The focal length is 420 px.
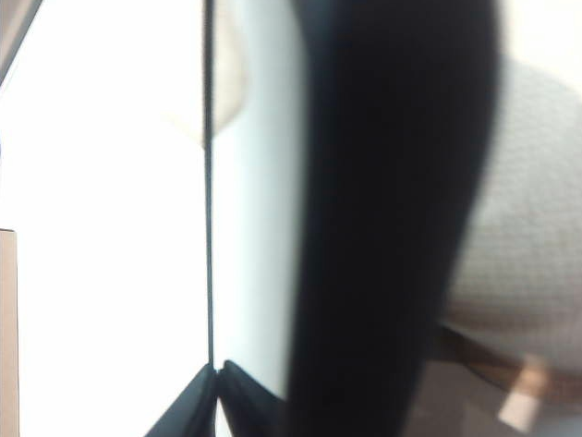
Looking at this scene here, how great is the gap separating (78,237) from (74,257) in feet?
0.044

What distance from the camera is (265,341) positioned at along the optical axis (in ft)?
0.537

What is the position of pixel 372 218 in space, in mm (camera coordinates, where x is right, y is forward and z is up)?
(27, 138, 0)

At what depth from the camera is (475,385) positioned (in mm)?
108

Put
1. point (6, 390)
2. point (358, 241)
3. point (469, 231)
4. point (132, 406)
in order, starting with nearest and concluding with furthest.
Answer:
point (469, 231), point (358, 241), point (132, 406), point (6, 390)

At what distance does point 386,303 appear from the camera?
5.15 inches

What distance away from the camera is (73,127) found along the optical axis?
0.321 m

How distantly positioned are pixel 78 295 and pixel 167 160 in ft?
0.392

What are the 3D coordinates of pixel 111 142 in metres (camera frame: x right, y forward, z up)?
(-0.116, 0.273, 0.049)

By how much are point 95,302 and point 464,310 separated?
221 mm

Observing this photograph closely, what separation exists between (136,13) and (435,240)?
0.251 metres

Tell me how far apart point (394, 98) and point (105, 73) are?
234 millimetres

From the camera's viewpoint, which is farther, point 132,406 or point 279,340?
point 132,406

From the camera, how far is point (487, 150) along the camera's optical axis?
0.386 ft

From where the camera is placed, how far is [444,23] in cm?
12.8

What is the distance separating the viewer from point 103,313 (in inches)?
9.78

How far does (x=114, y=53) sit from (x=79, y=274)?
15.1 centimetres

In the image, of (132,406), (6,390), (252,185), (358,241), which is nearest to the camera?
(358,241)

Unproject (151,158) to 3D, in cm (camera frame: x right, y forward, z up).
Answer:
(-7.8, 23.7, 3.4)

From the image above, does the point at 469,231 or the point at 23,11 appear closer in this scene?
the point at 469,231

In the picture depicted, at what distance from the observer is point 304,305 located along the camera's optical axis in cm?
15.2

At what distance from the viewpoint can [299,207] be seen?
15.9 cm

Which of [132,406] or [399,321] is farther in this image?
[132,406]
